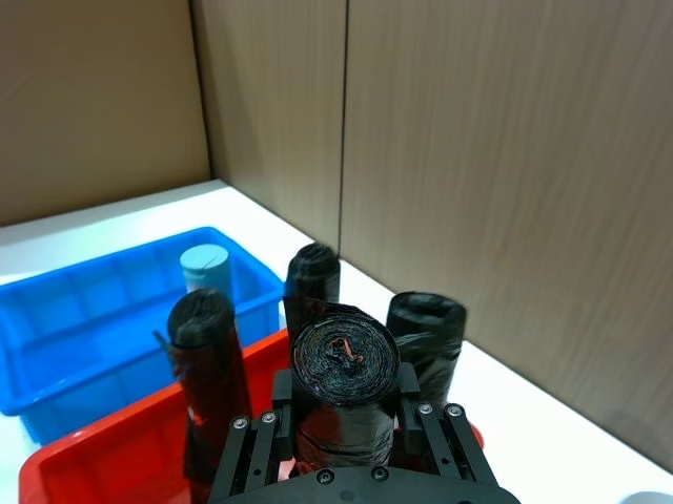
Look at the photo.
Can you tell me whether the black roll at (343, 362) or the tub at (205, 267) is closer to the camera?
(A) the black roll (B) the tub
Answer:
(A)
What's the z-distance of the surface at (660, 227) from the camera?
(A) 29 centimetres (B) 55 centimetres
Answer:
(A)
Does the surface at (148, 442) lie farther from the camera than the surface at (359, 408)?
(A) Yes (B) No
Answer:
(A)
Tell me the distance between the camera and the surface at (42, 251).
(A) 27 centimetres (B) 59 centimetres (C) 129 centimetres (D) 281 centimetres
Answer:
(B)
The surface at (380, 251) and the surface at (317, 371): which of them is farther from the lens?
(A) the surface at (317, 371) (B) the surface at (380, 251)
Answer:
(B)
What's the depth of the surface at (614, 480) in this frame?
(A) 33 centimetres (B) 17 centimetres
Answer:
(A)
